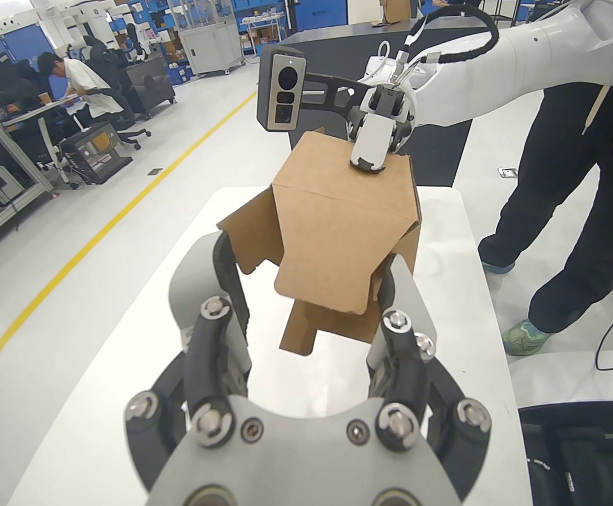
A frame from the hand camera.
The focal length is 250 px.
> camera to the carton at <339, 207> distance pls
Around 5.2 inches
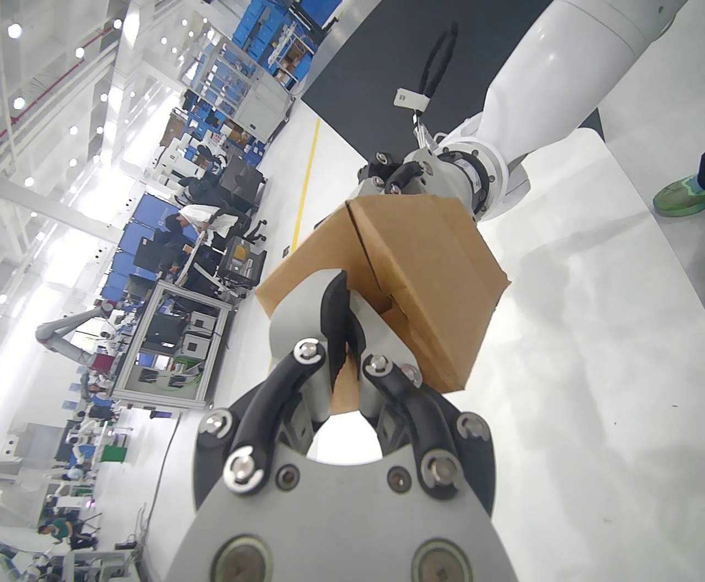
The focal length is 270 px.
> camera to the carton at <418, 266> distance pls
Around 4.3 inches
